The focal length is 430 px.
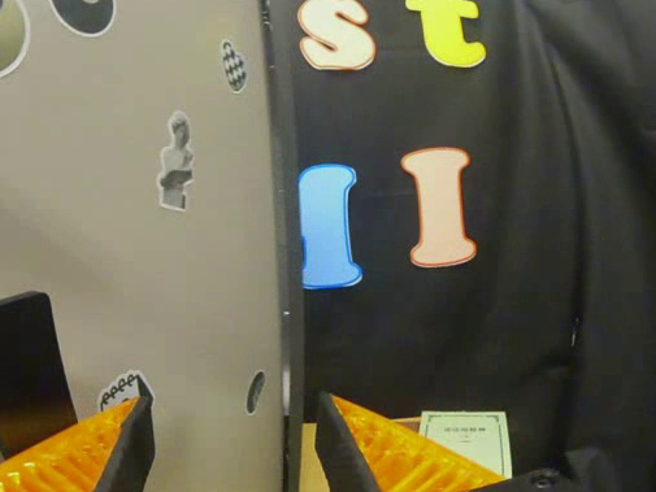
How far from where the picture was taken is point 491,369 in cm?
38.2

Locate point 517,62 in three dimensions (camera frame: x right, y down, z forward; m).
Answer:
(0.204, -0.200, 0.353)

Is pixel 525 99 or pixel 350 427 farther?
pixel 525 99

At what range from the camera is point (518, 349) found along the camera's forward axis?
0.366 meters

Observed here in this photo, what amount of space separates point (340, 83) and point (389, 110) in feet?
0.167

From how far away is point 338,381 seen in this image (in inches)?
14.93

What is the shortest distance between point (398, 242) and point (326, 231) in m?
0.068

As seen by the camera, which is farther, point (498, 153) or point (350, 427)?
point (498, 153)

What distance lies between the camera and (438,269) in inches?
14.81

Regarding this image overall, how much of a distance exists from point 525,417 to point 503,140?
30.2 cm

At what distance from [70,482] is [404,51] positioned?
0.417 m

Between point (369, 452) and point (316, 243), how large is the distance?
255mm

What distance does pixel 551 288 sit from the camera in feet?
1.134

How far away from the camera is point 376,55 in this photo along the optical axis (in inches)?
13.76

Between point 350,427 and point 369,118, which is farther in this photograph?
point 369,118

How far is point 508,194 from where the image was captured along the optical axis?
1.211 feet

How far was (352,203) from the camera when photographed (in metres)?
0.357

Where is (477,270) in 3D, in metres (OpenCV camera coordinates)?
(0.144, 0.027, 0.378)

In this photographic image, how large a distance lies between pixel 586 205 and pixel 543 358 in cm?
16.0

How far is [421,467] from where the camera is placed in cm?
9.4

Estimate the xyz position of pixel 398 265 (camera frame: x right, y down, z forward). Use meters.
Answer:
(0.064, 0.020, 0.372)
